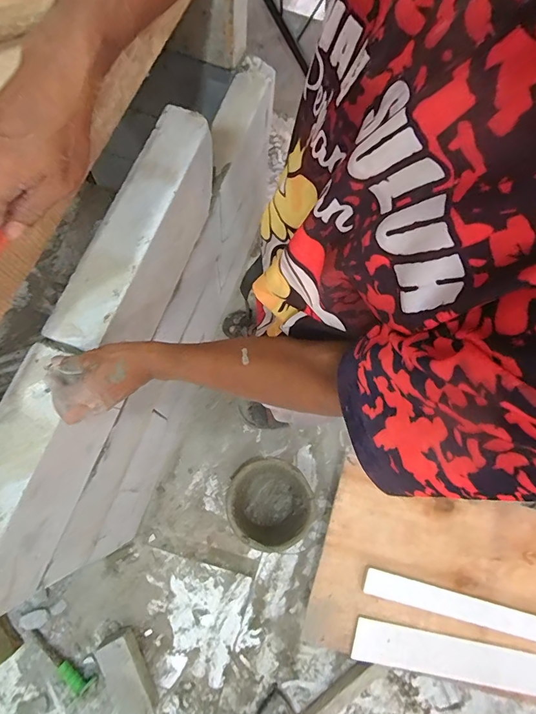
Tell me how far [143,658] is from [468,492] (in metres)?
1.183

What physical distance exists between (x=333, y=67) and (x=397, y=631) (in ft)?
4.098

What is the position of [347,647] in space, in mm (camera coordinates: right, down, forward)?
(210, 766, 1048)

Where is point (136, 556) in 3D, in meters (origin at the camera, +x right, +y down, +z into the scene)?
(-0.378, 0.573, 1.143)

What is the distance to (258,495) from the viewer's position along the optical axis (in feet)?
3.962

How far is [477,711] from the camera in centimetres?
109.1

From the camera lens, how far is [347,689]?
1.039 metres

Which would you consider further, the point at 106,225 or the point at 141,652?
the point at 141,652

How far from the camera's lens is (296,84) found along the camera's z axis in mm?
1466

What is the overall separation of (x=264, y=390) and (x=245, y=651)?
1.056 metres

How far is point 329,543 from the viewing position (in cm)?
109.4

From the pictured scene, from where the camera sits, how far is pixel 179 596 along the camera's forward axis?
44.21 inches

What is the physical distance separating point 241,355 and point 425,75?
0.926 ft

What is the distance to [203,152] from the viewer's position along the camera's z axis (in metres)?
0.623

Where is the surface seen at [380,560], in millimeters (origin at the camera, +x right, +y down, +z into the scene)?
(308, 559, 1091)

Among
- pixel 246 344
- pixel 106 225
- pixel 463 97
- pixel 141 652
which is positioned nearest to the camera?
pixel 463 97

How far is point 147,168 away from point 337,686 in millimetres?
1306

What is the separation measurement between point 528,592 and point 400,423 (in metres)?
1.202

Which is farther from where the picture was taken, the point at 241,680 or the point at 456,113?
the point at 241,680

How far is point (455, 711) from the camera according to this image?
108.3 centimetres

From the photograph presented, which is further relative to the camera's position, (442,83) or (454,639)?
(454,639)

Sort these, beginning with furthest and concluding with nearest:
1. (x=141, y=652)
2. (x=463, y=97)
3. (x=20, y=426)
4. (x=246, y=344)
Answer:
1. (x=141, y=652)
2. (x=20, y=426)
3. (x=246, y=344)
4. (x=463, y=97)

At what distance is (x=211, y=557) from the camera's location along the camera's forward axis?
115.4cm
